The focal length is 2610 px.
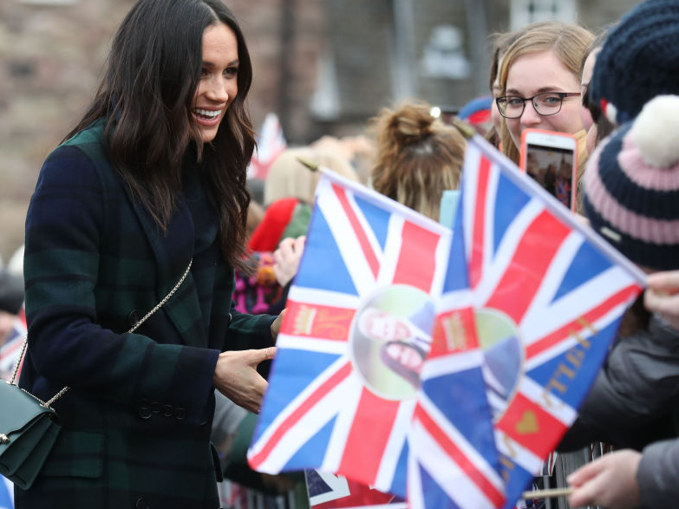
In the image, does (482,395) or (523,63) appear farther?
(523,63)

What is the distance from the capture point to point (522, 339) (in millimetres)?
5010

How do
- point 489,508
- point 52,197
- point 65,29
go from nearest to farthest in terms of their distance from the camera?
point 489,508 → point 52,197 → point 65,29

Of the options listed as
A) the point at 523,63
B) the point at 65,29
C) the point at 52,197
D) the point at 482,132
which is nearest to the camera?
the point at 52,197

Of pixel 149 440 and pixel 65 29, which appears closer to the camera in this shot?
pixel 149 440

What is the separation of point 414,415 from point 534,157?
192 centimetres

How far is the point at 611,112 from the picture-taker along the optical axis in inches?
222

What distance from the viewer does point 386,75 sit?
36.0 metres

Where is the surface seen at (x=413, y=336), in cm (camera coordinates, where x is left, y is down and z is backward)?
(-16, 18, -569)

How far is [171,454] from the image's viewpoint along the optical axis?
660cm

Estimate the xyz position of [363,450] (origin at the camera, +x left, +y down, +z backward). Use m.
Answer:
(-0.05, 0.42, -5.57)

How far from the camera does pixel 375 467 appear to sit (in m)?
5.51

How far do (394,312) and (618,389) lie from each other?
0.57 metres

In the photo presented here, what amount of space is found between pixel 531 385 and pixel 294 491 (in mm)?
5277

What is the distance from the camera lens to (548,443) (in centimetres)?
500

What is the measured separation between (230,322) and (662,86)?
245 centimetres

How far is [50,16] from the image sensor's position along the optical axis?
2528 centimetres

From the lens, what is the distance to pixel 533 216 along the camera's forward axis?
199 inches

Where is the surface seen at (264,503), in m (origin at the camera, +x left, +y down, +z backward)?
(0.33, 1.09, -11.40)

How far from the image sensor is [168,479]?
6.59 metres

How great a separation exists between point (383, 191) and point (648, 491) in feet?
13.6

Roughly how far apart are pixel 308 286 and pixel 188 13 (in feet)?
3.40
